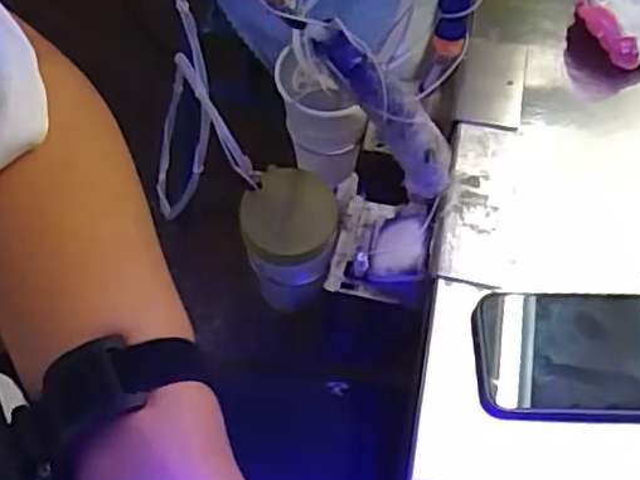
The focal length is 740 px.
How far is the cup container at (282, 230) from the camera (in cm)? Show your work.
Endpoints: (288, 167), (288, 312)
Real size ≈ 11.6 cm
Size in pixels = 312 − 167 = 145 px
Distance = focal length × real size ÷ size in pixels = 740 × 11.6 ÷ 145 = 59.2 cm
